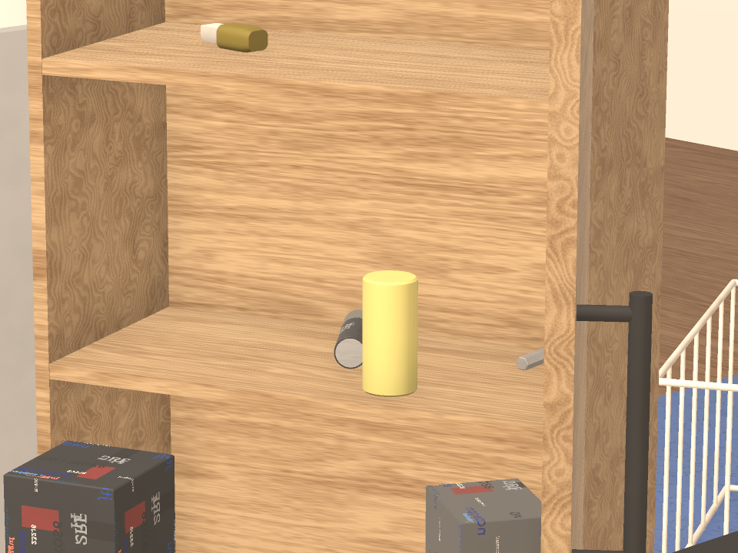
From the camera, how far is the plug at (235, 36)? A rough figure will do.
6 feet.
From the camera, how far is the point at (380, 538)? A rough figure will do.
7 feet.
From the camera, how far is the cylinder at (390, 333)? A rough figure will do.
6 feet.
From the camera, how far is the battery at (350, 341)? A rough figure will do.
6 feet.
